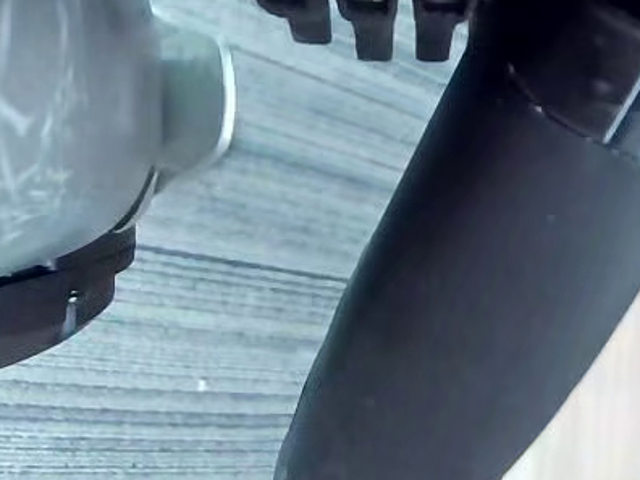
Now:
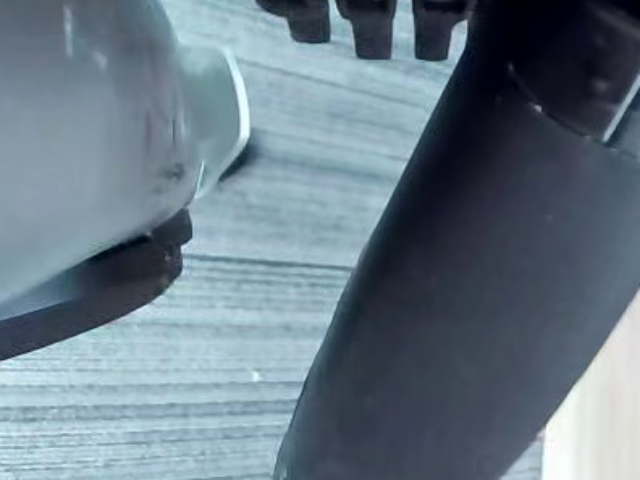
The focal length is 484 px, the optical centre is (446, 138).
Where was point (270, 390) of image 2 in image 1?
[216, 401]
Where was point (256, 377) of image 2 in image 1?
[202, 386]
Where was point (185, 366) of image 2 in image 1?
[123, 368]
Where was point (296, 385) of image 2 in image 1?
[244, 396]
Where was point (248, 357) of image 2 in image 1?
[195, 364]
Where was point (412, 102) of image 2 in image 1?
[399, 107]
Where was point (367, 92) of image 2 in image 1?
[354, 93]
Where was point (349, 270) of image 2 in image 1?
[316, 278]
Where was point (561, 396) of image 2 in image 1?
on the gripper
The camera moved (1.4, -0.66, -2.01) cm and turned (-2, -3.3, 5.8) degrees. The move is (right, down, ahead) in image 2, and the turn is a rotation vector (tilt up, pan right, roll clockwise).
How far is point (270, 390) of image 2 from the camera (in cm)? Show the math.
Same point in image 1: (216, 401)
Lens distortion: small
Without the rotation = (216, 401) rotated by (2, 3.3, -5.8) degrees = (279, 393)
Shift in x = 279 - 270 = 9 px, too small to triangulate
Depth by eye ≈ 45.1 cm
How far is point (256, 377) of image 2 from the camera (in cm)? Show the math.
Same point in image 1: (202, 386)
Lens distortion: small
Without the rotation = (202, 386) rotated by (2, 3.3, -5.8) degrees = (264, 380)
Shift in x = 264 - 256 = 8 px, too small to triangulate
Depth by eye ≈ 44.7 cm
